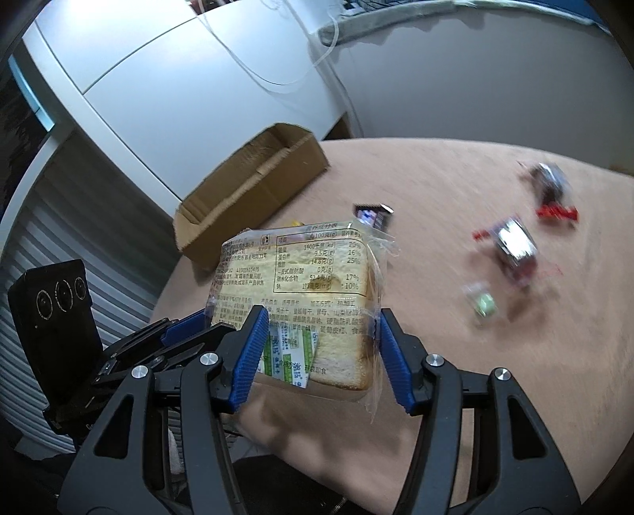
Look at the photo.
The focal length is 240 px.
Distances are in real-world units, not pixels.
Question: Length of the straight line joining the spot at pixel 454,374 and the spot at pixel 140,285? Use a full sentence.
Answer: The vector from the spot at pixel 454,374 to the spot at pixel 140,285 has a length of 25.4 in.

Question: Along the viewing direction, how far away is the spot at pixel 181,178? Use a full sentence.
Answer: From where the picture was taken, the spot at pixel 181,178 is about 16.5 in away.

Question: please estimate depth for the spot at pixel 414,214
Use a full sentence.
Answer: Relative to the camera, the spot at pixel 414,214 sits at a depth of 9.5 in.

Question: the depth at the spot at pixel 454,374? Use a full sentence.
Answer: The distance between the lens and the spot at pixel 454,374 is 2.5 in.

